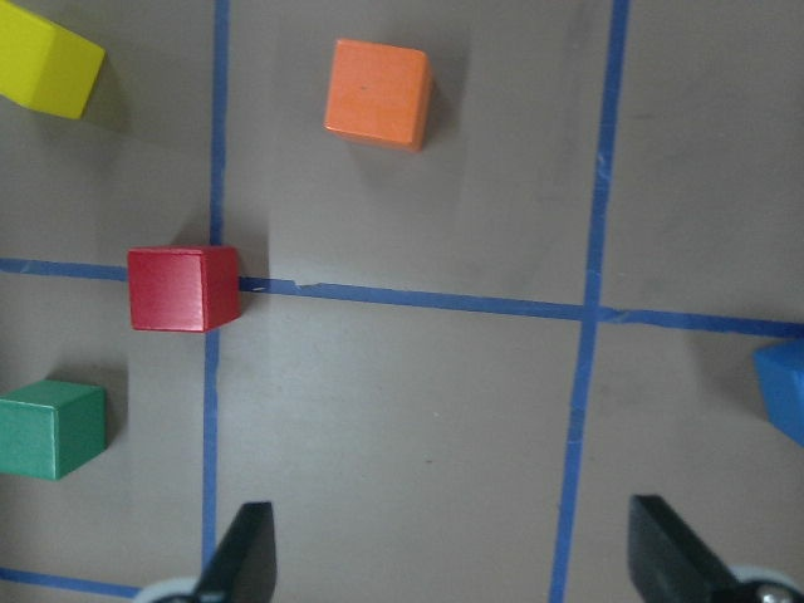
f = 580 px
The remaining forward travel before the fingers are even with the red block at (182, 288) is 0.173 meters.
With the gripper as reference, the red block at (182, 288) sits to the left.
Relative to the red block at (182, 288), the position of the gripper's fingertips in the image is lower.
